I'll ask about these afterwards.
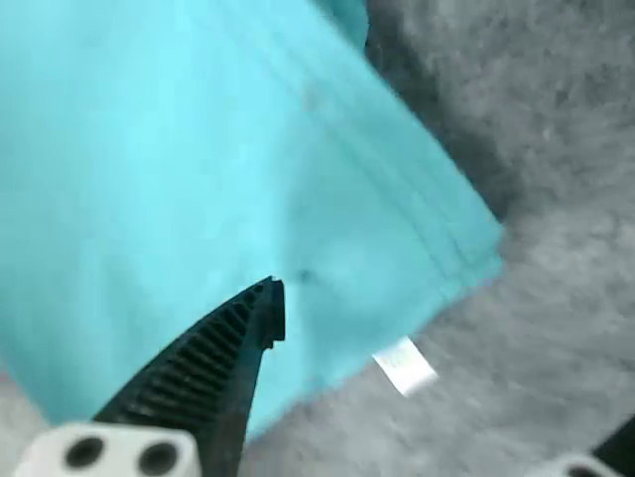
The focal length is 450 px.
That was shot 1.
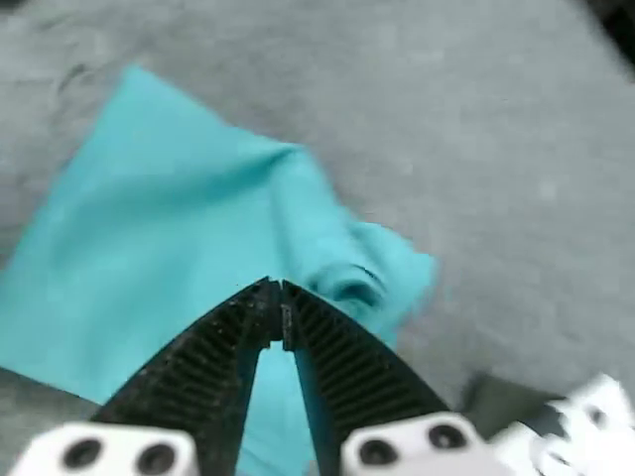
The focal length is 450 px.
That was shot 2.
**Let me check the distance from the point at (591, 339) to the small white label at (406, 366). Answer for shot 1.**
5.8 cm

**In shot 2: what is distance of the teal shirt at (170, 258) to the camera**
22.6 cm

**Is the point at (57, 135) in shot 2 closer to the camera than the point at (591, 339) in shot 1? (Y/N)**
N

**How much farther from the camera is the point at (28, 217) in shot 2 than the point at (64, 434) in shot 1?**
14.2 cm

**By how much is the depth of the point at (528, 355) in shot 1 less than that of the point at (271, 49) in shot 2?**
10.4 cm

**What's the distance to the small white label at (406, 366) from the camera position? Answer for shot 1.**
15.6 cm

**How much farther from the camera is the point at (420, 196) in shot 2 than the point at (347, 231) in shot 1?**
12.3 cm

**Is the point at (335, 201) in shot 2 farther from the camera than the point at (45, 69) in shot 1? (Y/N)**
Y

